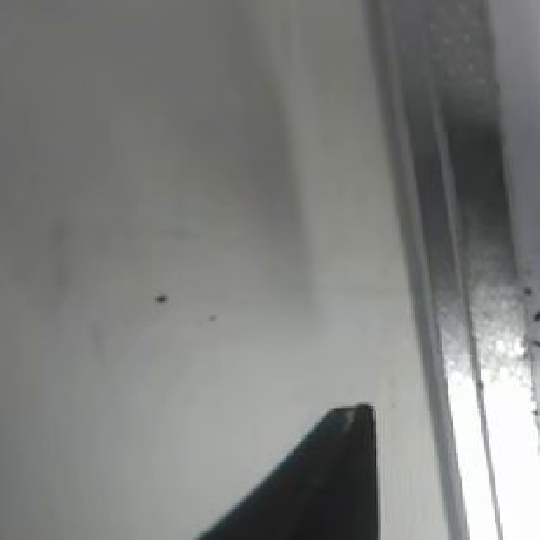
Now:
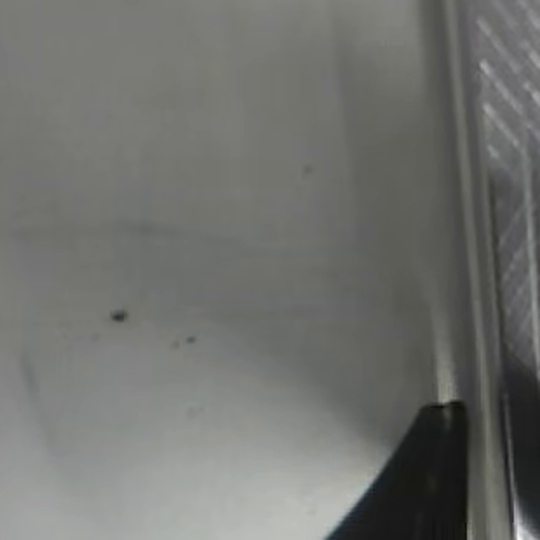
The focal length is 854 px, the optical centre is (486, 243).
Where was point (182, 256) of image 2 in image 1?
[202, 253]
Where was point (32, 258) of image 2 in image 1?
[97, 256]
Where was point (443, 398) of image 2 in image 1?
moved
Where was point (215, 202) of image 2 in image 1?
[225, 213]
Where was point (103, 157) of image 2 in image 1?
[145, 182]
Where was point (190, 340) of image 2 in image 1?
[210, 317]
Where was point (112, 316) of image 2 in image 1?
[154, 299]
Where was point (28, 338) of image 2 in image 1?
[95, 316]
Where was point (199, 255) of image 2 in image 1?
[215, 252]
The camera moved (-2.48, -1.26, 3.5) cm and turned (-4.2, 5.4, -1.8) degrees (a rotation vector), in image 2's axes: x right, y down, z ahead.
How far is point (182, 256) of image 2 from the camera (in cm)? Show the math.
Match in image 1: (202, 253)
Lens distortion: small
Corrected for the turn = (202, 253) rotated by (4.2, -5.4, 1.8) degrees = (109, 179)
Parallax in y = 179 - 256 = -77 px
Pixels from centre = 179 - 243 = -64 px
Depth = (focal length * move down - pixels from centre * move ahead) / parallax = (854 * (-1.26) - (-64) * 3.5) / (-77) = (-1076.04 - (-224)) / (-77) = -852.04 / (-77) = 11.1 cm
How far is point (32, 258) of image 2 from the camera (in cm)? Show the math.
Match in image 1: (97, 256)
Lens distortion: small
Corrected for the turn = (97, 256) rotated by (4.2, -5.4, 1.8) degrees = (-5, 178)
Parallax in y = 178 - 258 = -80 px
Pixels from centre = 178 - 243 = -65 px
Depth = (focal length * move down - pixels from centre * move ahead) / parallax = (854 * (-1.26) - (-65) * 3.5) / (-80) = (-1076.04 - (-227.5)) / (-80) = -848.54 / (-80) = 10.6 cm
